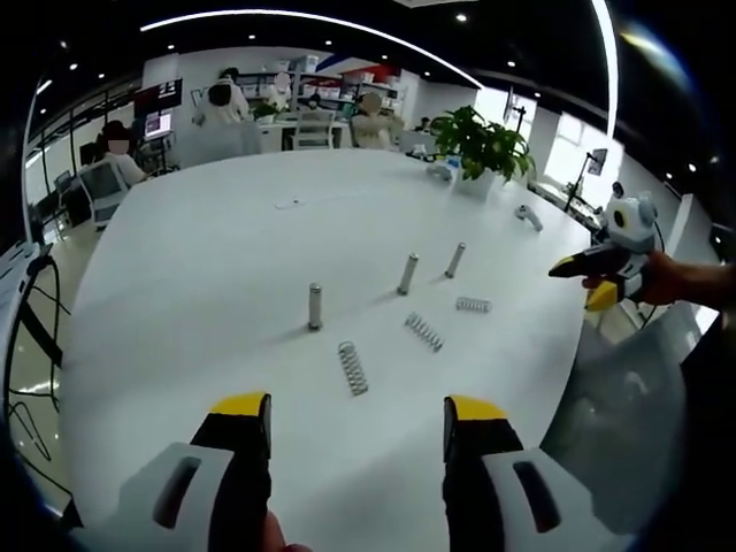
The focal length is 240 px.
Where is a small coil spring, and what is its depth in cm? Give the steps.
Location: (422, 330)
Edges: (408, 316), (441, 347)
Size in the image = sqrt((441 - 408)**2 + (347 - 316)**2) = 45 px
True size ~ 5.4 cm
Distance = focal length * true size / size in the image = 240 * 5.4 / 45 = 28.8 cm
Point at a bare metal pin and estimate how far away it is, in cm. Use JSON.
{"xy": [412, 259], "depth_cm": 28.4}
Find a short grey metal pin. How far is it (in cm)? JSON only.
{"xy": [315, 290], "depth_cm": 21.7}
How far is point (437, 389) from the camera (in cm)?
21.9
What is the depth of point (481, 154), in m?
0.659
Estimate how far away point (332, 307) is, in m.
0.284
